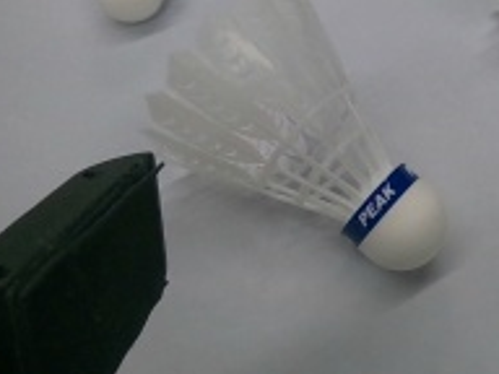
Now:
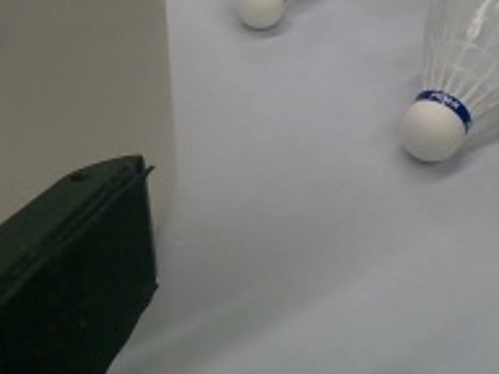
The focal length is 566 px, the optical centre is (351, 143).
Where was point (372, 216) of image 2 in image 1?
out of view
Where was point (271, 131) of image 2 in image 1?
hidden
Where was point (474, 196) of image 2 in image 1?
[357, 364]
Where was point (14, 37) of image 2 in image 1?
out of view
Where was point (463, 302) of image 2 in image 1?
out of view
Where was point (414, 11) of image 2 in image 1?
out of view
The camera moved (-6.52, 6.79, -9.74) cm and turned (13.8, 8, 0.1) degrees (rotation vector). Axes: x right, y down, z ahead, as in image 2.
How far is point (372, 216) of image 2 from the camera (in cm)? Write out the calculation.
In image 1: out of view, so can't triangulate
Estimated depth ~ 20.7 cm
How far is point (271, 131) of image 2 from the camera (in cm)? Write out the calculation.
In image 1: hidden, so can't triangulate
Estimated depth ~ 24.2 cm
